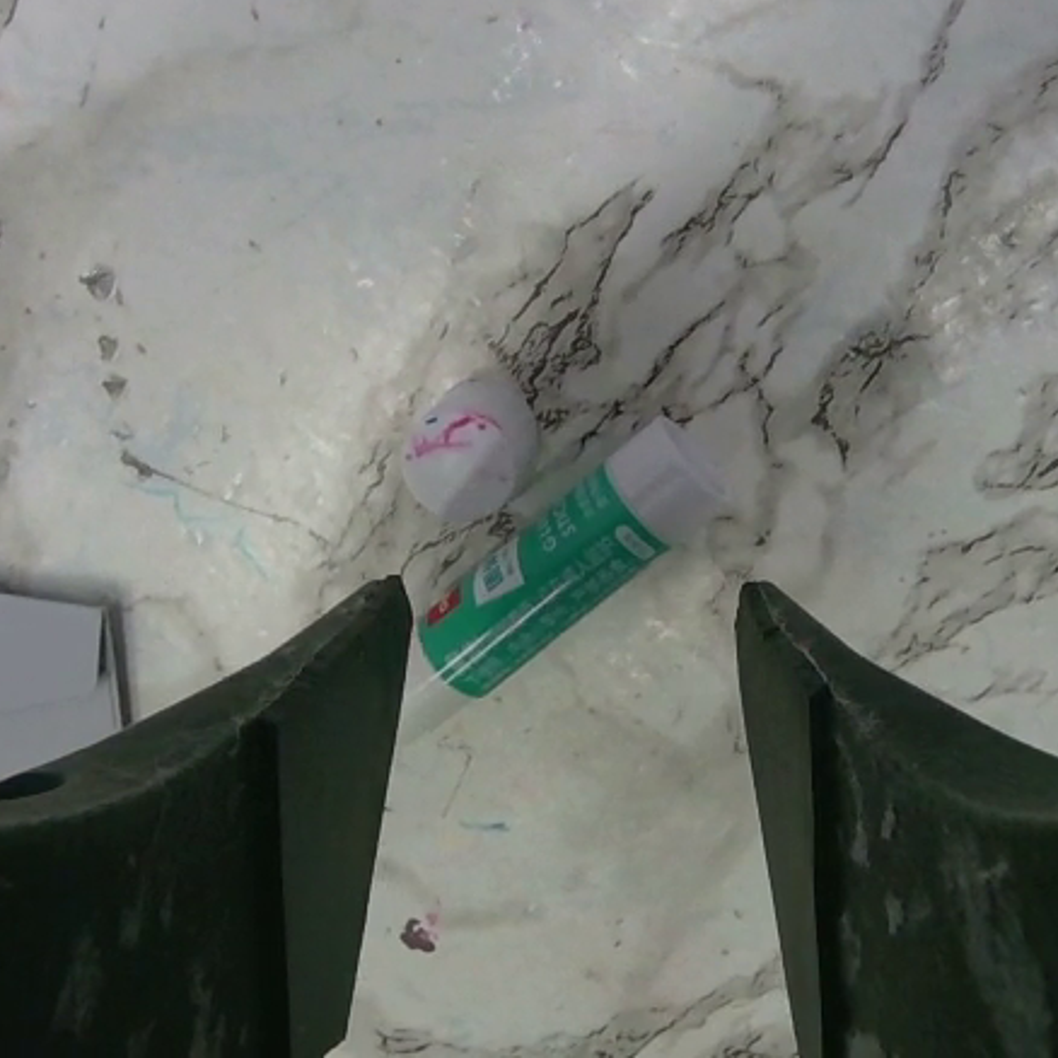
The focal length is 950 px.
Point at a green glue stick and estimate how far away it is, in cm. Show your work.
Location: (655, 491)
Edge pixels: (509, 542), (574, 623)
Size in pixels = sqrt((574 - 509)**2 + (623 - 542)**2) = 104 px
Physical size ~ 1.8 cm
Depth = focal length * physical size / size in pixels = 950 * 1.8 / 104 = 16.4 cm
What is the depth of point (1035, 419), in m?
0.17
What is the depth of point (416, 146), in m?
0.16
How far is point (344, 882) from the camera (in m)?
0.12
